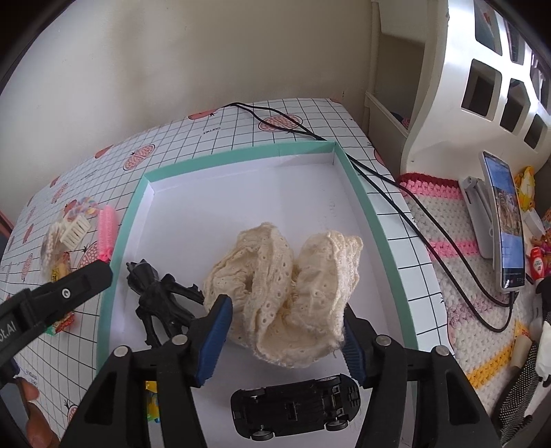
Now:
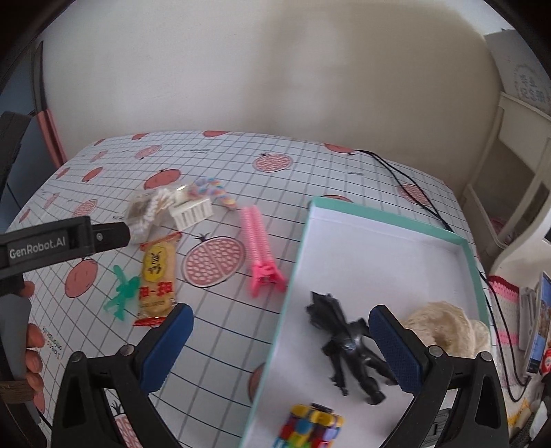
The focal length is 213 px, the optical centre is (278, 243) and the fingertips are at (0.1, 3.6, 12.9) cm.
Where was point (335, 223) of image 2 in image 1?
[173, 189]
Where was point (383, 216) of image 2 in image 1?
[221, 158]
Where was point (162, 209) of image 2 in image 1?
[57, 239]
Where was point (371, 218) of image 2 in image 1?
[209, 166]
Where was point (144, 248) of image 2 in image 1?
[52, 274]
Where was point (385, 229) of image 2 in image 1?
[228, 170]
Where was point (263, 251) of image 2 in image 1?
[106, 242]
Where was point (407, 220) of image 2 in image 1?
[250, 150]
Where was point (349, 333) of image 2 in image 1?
[151, 291]
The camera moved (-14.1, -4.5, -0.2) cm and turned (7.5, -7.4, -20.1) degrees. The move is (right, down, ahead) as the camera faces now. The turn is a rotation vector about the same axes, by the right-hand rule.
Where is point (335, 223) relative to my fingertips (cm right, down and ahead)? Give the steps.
Match in image 1: (173, 189)
Lens distortion: too large to triangulate
Depth ≈ 25.3 cm
Right of the camera ≈ 7.0 cm
Down from the camera ≈ -2.4 cm
Offset = (right, down, depth) − fingertips = (7.0, -2.4, 25.3) − (0.1, 3.6, 12.9) = (6.9, -6.0, 12.4) cm
Between the fingers? no
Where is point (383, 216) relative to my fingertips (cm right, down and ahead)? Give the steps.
Match in image 1: (221, 158)
Lens distortion: too large to triangulate
Depth ≈ 23.6 cm
Right of the camera ≈ 12.8 cm
Down from the camera ≈ -3.3 cm
Offset = (right, down, depth) − fingertips = (12.8, -3.3, 23.6) − (0.1, 3.6, 12.9) = (12.7, -6.9, 10.7) cm
Between the fingers? no
